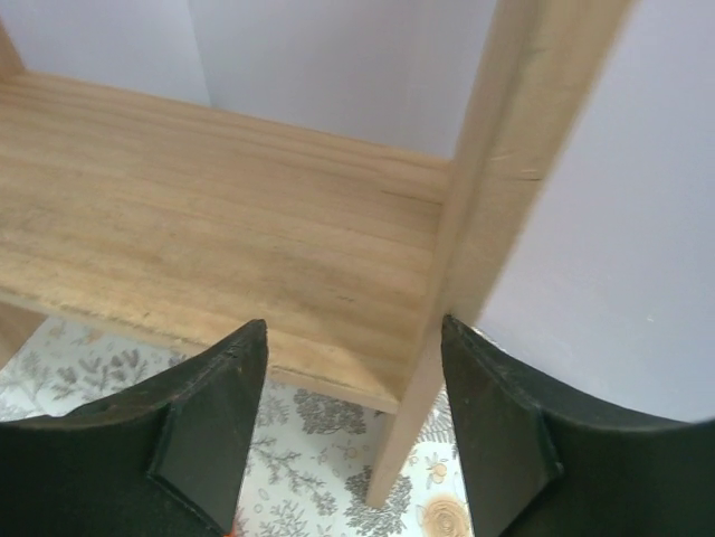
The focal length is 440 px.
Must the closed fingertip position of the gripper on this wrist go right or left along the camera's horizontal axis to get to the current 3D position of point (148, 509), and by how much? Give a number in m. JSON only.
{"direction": "left", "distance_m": 0.031}

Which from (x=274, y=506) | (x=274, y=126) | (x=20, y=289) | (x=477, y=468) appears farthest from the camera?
(x=274, y=506)

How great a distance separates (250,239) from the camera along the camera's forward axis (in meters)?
0.262

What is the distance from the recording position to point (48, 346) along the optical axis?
17.37 inches

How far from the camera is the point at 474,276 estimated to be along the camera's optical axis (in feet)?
0.443

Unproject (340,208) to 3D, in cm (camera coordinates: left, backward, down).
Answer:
(1.1, -28.3, -4.2)

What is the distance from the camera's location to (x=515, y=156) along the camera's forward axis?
0.105 meters

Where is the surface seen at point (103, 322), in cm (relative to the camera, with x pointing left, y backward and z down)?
(13.0, -22.2, 2.5)

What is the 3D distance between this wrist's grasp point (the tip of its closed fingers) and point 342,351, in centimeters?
7.3

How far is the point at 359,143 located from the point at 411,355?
180mm

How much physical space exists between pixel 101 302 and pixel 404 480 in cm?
28.9

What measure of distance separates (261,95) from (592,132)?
426 mm

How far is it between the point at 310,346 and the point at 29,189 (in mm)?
213

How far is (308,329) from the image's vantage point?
0.226m

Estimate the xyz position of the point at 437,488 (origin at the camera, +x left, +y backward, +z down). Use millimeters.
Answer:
(-70, -382, 188)

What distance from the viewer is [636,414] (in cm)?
7.1

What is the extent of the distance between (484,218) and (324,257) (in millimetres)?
148

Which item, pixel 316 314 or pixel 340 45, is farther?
pixel 340 45

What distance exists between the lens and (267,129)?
33.2 centimetres

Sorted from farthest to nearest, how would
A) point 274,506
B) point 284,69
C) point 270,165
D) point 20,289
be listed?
1. point 284,69
2. point 274,506
3. point 270,165
4. point 20,289

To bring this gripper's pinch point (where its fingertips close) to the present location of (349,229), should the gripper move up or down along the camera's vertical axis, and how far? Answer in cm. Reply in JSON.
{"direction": "up", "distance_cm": 4.6}

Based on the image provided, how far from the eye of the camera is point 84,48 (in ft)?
1.737

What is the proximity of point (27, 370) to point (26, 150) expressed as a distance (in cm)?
23.6

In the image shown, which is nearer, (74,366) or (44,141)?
(44,141)

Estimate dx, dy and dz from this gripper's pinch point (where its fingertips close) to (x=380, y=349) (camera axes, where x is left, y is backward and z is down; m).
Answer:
(-0.013, -0.073, 0.019)

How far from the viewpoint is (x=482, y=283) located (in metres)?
0.136

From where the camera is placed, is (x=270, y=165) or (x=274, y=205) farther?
(x=270, y=165)
